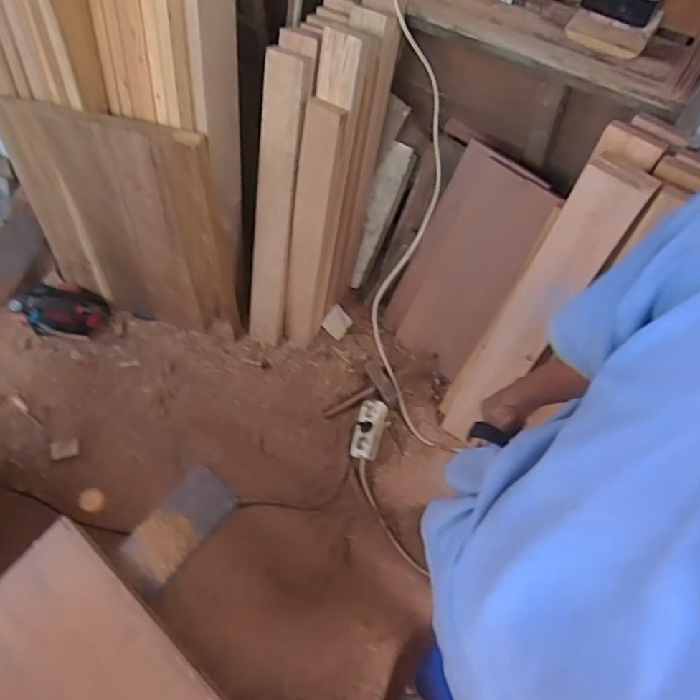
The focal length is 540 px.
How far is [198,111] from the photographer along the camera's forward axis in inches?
48.26

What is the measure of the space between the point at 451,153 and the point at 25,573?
1246 mm

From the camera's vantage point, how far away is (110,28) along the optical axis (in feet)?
3.855

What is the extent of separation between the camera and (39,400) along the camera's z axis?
5.206ft

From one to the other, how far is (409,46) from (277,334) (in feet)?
2.705

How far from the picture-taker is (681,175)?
899 millimetres

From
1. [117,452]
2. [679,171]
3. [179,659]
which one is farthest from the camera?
[117,452]

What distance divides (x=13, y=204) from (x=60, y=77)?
511 mm

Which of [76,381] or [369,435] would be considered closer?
[369,435]

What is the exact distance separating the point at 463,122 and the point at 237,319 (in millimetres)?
813

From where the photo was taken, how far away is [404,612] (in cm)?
128.4

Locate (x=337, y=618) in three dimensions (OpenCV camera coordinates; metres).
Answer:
(-0.030, 0.646, 1.299)

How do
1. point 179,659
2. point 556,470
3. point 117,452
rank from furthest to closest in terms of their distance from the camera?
point 117,452 > point 179,659 > point 556,470

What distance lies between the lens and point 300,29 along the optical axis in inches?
46.16

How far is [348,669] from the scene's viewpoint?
4.118 feet

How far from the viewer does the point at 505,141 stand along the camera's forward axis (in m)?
1.354

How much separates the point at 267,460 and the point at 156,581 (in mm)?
690

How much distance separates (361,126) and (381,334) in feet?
1.951

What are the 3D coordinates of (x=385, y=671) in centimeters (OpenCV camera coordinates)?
(8.2, 74.7, 125.3)

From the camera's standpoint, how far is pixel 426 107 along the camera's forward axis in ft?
4.734

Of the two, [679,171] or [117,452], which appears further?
[117,452]

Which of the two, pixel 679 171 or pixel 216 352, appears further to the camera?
pixel 216 352

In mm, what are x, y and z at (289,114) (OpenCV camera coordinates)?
(-132, -514, 1177)
